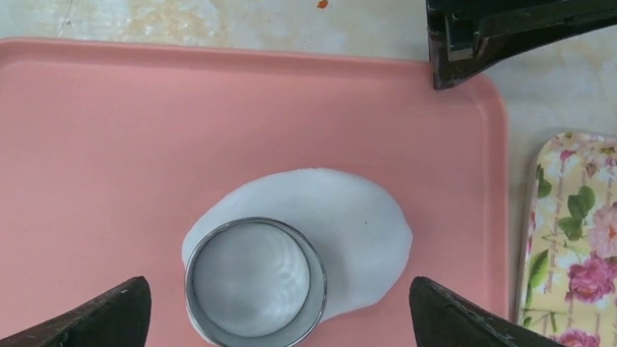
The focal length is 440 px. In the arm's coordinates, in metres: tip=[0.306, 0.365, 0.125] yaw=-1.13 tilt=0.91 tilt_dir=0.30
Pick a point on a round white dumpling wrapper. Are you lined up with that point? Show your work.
Round white dumpling wrapper: pixel (325, 201)
Where the gripper would land if lowered straight down: (249, 267)
Offset right in the picture: about 0.040 m
Offset up in the picture: about 0.036 m
Picture right, in the arm's axes = (cos(yaw), sin(yaw)) = (cos(-1.13), sin(-1.13)) = (0.427, -0.904)
Picture up, in the arm's axes = (-sin(yaw), cos(yaw)) = (0.904, 0.427)
Move = offset right * picture right + offset up * picture up = 0.040 * (0.427, -0.904) + 0.036 * (0.904, 0.427) = (0.050, -0.021) m
Goal = tip + move = (0.306, 0.365) + (0.050, -0.021) = (0.356, 0.344) m
Length of the move = sqrt(0.050^2 + (-0.021)^2) = 0.054 m
Lined up (within 0.02 m)? 0.054 >= 0.02, so no
